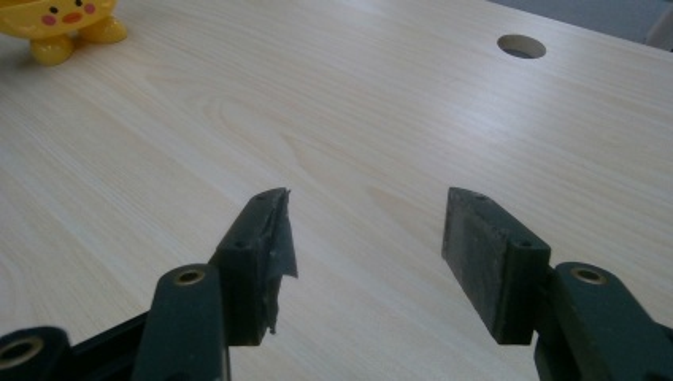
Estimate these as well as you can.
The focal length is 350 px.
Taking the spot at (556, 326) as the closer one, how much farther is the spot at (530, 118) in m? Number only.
0.224

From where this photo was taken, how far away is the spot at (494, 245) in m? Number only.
0.077

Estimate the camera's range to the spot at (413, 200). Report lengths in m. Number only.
0.238

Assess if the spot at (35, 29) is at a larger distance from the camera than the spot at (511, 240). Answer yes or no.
yes

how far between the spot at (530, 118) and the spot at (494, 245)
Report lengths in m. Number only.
0.262

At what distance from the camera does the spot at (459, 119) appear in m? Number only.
0.290

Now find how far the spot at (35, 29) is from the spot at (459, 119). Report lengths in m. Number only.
0.377

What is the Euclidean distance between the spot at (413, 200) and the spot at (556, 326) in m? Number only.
0.172

